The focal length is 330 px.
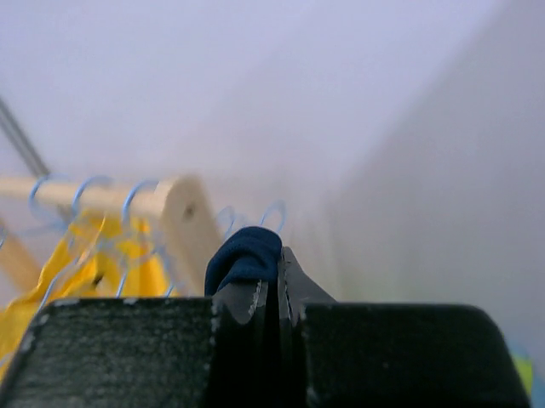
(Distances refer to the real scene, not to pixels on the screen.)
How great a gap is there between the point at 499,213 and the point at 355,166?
0.697ft

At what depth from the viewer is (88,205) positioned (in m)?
0.308

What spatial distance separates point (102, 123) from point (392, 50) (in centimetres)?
54.0

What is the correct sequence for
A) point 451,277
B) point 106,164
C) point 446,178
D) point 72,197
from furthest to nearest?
point 106,164, point 451,277, point 446,178, point 72,197

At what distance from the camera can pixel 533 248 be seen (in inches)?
18.61

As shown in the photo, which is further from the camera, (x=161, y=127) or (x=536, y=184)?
(x=161, y=127)

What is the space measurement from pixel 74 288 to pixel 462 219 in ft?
2.107

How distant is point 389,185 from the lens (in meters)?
0.504

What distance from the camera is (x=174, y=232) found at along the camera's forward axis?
10.29 inches

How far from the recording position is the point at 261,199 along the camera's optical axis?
617 mm

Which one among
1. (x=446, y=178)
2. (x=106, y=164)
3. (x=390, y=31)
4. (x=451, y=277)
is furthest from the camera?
(x=106, y=164)

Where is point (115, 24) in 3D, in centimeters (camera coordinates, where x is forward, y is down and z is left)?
(51.8, -26.2, 22.8)

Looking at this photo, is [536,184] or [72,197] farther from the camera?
[536,184]

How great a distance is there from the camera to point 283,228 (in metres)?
0.637

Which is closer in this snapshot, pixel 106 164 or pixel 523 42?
pixel 523 42

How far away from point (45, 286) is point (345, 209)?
52.8 cm

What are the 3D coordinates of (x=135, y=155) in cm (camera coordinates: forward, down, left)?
(68.1, -8.2, 26.0)

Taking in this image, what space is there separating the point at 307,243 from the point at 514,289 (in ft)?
1.139

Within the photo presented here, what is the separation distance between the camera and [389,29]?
0.387 metres

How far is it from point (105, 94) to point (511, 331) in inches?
33.17

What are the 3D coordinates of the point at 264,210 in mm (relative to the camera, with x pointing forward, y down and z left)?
(630, 24, 4)

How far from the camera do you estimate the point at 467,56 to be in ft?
1.227

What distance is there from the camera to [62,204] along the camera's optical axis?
33.1cm
